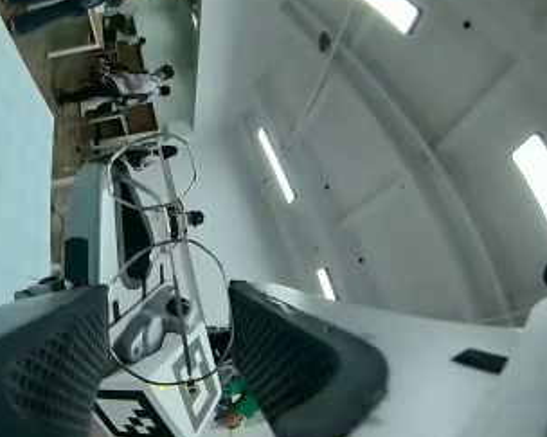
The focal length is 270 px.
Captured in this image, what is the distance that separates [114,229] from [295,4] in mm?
3948

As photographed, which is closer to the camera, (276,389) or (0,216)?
(276,389)

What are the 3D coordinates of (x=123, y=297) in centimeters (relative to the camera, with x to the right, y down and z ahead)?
(-9.2, 5.6, 16.0)

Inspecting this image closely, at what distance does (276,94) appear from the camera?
418.7cm

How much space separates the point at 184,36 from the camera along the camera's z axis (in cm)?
338.7

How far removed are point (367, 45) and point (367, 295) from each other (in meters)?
2.967

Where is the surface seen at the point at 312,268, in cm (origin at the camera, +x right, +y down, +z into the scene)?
(57.6, 73.9, 430.9)

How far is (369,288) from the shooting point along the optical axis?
12.267 ft

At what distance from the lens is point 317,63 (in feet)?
10.792

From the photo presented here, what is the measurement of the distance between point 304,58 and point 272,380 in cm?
401.1

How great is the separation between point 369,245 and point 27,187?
361.8 centimetres

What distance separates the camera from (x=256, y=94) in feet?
14.849

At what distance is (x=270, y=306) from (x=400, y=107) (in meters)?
3.187

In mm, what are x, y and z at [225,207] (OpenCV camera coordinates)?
(-728, -159, 4303)

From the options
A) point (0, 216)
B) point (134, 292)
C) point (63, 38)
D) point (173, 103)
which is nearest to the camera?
point (134, 292)

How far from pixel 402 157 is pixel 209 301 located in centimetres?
299.1

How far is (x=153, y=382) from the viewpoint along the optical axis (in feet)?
0.453

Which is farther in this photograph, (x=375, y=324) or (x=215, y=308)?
(x=215, y=308)

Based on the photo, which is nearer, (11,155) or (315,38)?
(11,155)

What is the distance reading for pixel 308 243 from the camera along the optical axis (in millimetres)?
4375

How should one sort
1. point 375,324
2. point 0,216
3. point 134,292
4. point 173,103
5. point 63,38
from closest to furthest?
point 375,324, point 134,292, point 0,216, point 63,38, point 173,103

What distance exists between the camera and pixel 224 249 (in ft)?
13.513

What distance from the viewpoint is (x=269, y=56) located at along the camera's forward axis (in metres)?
3.919
